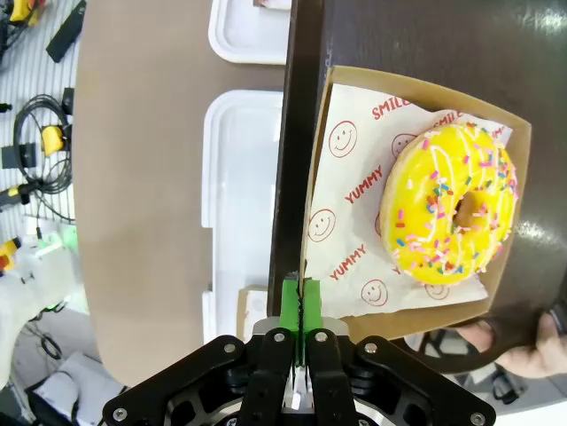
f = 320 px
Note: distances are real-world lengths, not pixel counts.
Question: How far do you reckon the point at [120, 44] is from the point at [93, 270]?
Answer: 379 mm.

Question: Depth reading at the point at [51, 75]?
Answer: 548 mm.

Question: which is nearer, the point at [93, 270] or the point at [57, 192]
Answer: The point at [93, 270].

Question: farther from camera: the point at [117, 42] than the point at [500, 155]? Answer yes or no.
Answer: Yes.

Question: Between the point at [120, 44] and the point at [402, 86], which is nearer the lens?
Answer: The point at [402, 86].

